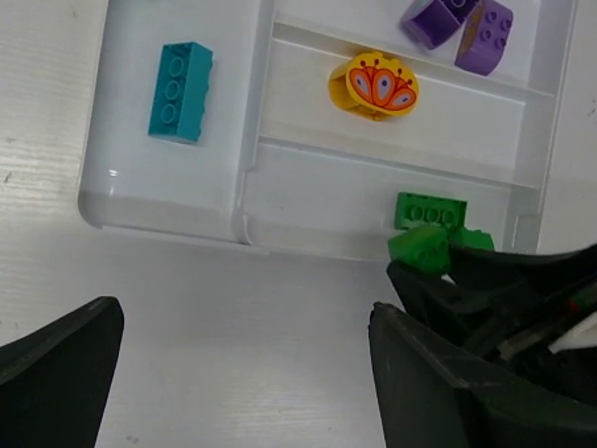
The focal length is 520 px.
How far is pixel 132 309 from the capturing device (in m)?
0.373

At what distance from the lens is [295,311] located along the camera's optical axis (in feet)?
1.385

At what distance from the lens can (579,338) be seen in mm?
220

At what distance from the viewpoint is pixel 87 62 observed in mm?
351

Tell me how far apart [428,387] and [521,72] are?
462 mm

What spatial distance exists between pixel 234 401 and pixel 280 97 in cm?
24.2

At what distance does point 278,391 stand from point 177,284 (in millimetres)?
124

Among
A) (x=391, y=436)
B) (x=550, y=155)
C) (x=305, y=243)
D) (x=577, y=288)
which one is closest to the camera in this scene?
(x=391, y=436)

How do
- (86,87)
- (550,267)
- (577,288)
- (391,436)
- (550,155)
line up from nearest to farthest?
1. (391,436)
2. (577,288)
3. (550,267)
4. (86,87)
5. (550,155)

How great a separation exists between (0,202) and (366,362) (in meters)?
0.315

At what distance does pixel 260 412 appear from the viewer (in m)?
0.417

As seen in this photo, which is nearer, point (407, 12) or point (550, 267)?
point (550, 267)

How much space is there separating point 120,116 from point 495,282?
0.267 m

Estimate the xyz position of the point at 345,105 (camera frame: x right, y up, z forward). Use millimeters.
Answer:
(36, 92, 411)

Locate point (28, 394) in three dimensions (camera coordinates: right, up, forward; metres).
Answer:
(-0.049, -0.031, 0.088)

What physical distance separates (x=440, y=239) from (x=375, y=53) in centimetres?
15.7

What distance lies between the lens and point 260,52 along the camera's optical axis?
0.393m

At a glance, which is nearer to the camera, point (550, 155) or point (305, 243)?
point (305, 243)

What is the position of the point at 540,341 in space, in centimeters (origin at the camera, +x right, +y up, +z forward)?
(10.3, -5.0, 22.4)

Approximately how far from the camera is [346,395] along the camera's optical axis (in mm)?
447

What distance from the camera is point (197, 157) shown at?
1.257 ft

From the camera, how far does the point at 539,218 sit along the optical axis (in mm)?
464

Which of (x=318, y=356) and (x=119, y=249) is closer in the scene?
(x=119, y=249)
